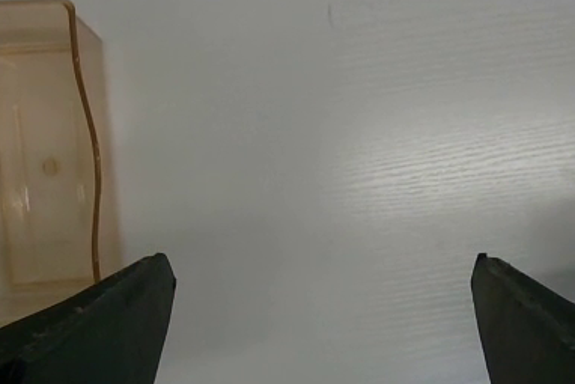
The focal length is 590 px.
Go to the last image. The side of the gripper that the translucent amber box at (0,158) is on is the left.
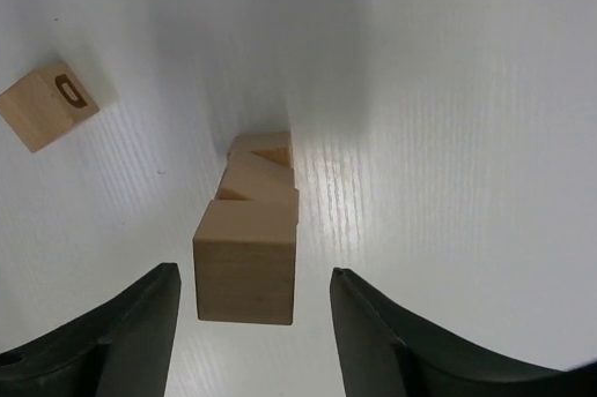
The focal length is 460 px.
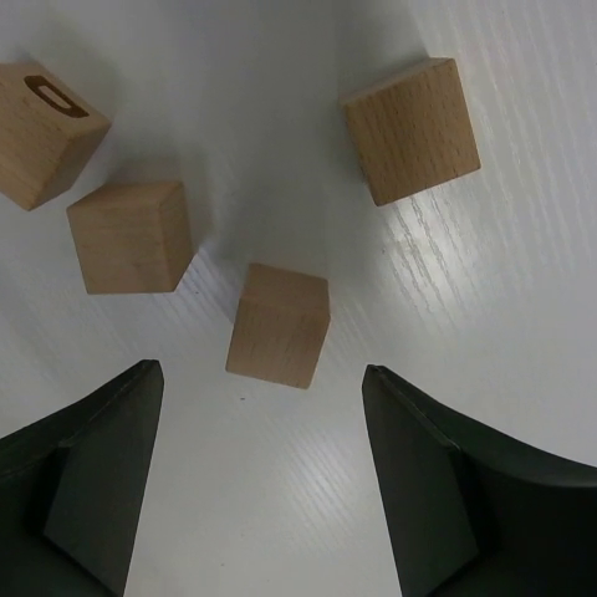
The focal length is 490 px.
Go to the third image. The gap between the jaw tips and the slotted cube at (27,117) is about 9.9 cm.
